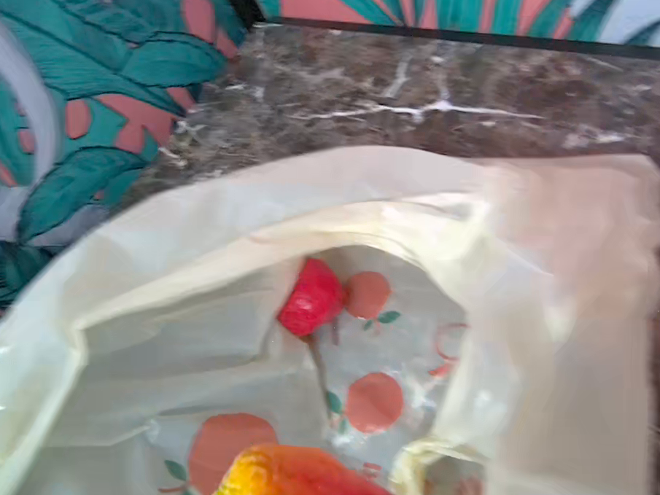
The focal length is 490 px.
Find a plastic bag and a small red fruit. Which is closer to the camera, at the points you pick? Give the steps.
Plastic bag: at (126, 396), depth ≈ 29.6 cm
Small red fruit: at (316, 299), depth ≈ 39.3 cm
Comparison: 29.6 < 39.3
Closer to the camera: plastic bag
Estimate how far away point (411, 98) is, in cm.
52.3
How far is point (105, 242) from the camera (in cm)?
23.1
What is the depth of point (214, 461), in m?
0.314
